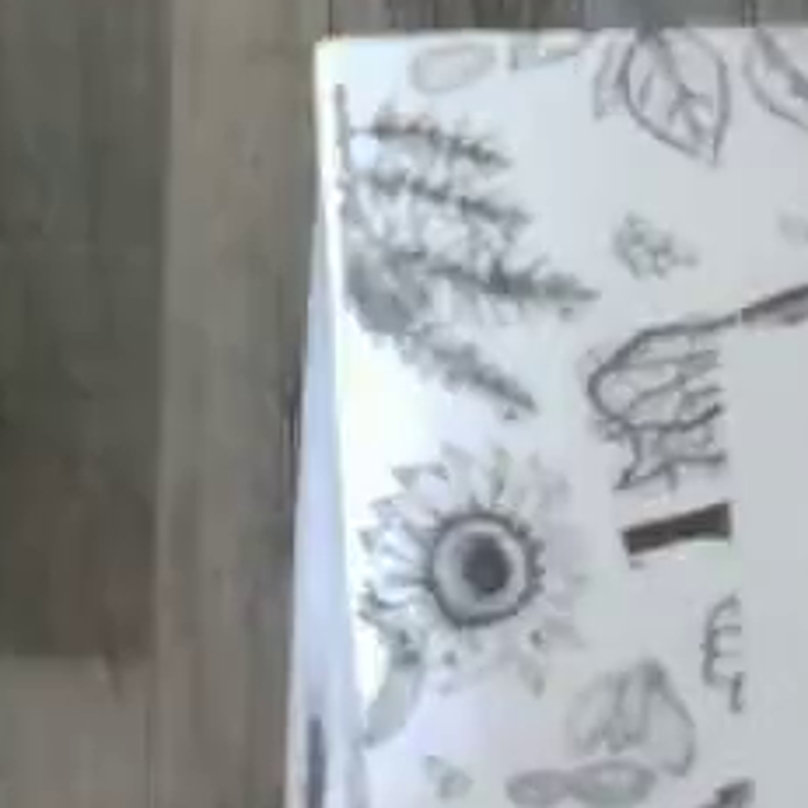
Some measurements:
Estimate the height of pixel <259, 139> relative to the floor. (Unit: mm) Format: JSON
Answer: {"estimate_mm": 0}
